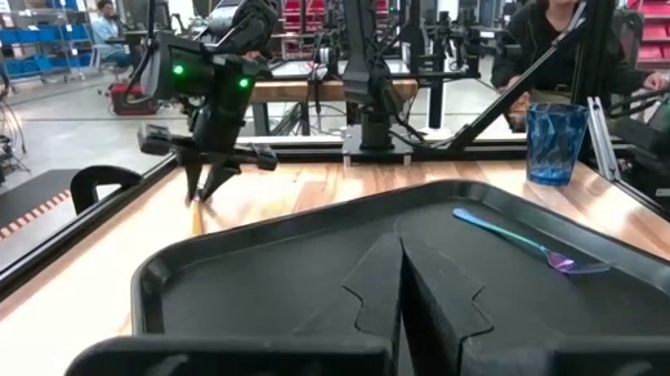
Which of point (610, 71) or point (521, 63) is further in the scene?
point (521, 63)

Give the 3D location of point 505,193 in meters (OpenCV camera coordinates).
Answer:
(0.228, 0.008, 0.539)

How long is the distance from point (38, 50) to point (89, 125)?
5.332ft

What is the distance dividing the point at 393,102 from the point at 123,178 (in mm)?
448

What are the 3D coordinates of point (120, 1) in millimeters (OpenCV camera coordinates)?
(-2589, -2262, 5180)

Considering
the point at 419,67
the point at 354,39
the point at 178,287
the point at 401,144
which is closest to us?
the point at 178,287

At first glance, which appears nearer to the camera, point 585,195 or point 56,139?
point 585,195

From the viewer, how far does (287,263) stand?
456mm

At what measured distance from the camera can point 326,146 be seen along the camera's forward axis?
816 millimetres

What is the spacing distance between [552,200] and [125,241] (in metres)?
0.565

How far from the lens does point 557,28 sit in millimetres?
1504

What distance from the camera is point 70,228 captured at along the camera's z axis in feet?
1.735

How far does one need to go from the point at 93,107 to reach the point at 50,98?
859mm

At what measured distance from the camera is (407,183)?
0.658 meters

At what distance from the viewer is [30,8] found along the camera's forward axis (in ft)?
16.773

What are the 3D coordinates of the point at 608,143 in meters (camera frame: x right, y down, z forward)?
(0.456, -0.074, 0.657)

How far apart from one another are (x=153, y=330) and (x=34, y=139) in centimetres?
464.8

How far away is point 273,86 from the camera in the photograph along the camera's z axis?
5.684 ft

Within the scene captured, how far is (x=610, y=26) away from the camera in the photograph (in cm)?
66.4

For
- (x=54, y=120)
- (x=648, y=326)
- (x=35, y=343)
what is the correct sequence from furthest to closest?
(x=54, y=120)
(x=35, y=343)
(x=648, y=326)

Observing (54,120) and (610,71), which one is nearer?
(610,71)

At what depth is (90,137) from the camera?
13.538ft

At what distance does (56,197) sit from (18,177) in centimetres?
71.0
